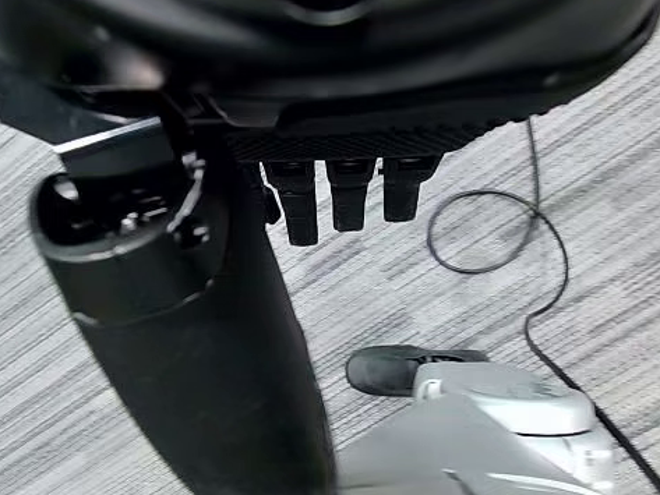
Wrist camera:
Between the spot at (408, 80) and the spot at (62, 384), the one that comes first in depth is the spot at (408, 80).
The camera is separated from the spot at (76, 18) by 4.5 cm.
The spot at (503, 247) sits 63.5 cm from the camera.
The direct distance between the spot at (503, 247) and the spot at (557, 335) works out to 14.2 cm.
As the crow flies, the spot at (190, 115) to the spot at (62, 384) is 83.2 cm.
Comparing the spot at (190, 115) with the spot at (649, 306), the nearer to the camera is the spot at (190, 115).
